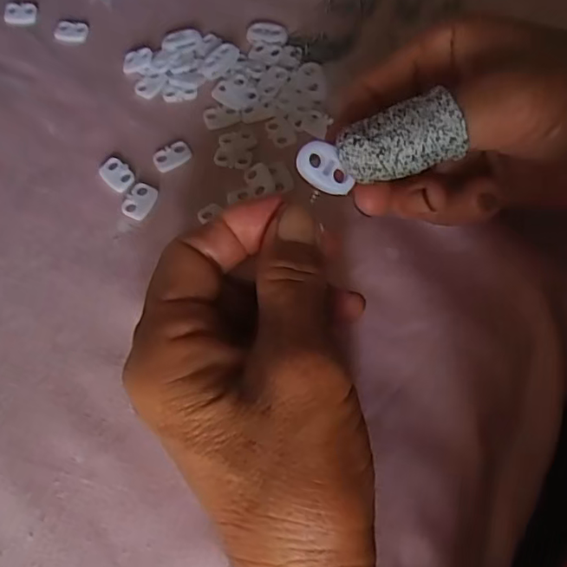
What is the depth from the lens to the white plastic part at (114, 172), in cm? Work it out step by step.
Opposite edges: (103, 162), (131, 186)
Actual size across the line of sight ≈ 1.8 cm
Size in pixels = sqrt((131 - 103)^2 + (186 - 162)^2) = 37 px
Focal length ≈ 560 px
Depth = focal length * actual size / size in pixels = 560 * 1.8 / 37 = 27.2 cm
